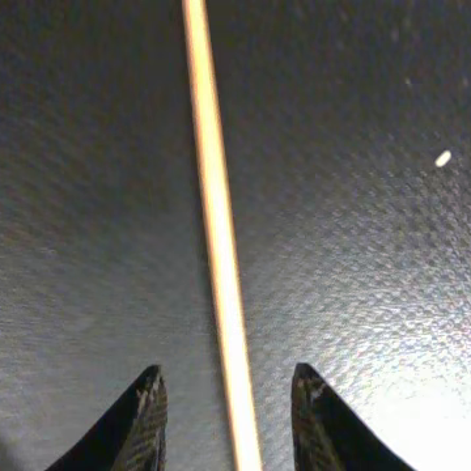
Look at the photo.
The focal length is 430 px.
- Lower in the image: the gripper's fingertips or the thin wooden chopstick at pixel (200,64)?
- The gripper's fingertips
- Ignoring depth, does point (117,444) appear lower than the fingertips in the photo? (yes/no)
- Yes
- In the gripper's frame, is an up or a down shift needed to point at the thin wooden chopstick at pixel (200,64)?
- Up
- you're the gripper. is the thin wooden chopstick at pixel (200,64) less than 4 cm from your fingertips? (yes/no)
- No
